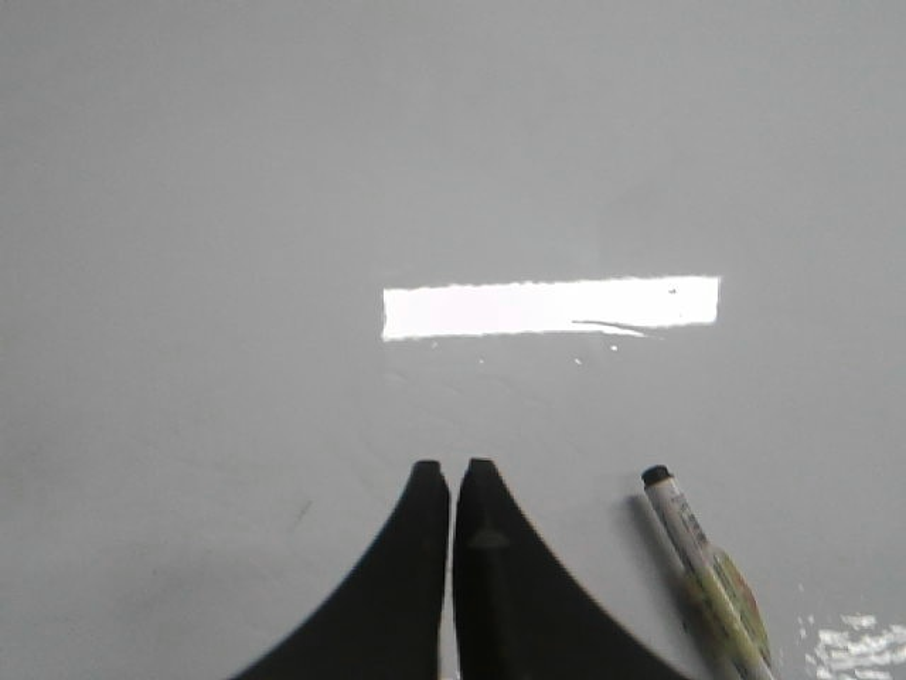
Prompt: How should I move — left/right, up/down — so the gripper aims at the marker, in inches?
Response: right 5 inches; down 6 inches

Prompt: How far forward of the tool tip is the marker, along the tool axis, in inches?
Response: 6 inches

